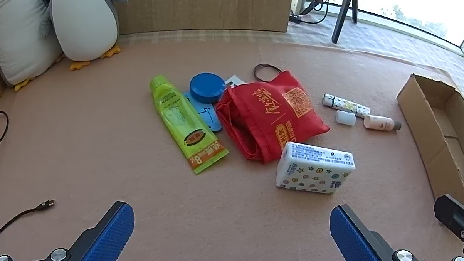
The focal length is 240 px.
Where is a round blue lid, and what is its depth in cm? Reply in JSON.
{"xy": [206, 86], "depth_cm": 32.8}
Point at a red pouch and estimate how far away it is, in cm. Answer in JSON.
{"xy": [262, 115], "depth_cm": 27.1}
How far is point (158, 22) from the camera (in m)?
0.441
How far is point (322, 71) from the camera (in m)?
0.404
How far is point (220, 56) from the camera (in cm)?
40.7
